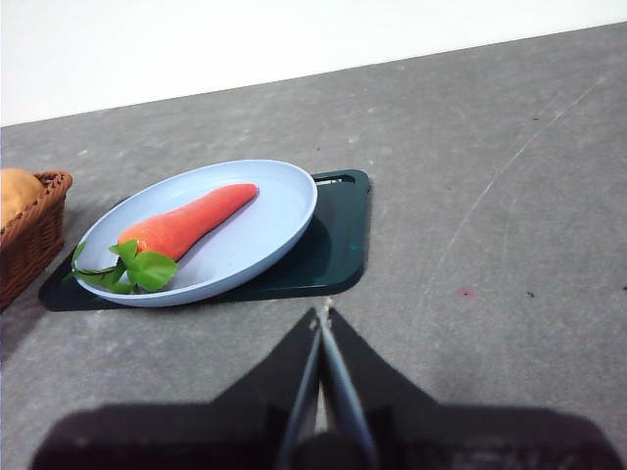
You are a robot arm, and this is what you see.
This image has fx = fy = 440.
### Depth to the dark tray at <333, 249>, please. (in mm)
336 mm

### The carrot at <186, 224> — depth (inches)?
13.7 in

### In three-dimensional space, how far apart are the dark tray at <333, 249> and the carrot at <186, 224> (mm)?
118 mm

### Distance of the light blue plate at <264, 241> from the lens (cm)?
35.6 cm

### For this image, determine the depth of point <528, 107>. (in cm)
47.5 cm

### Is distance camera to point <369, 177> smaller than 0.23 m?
no

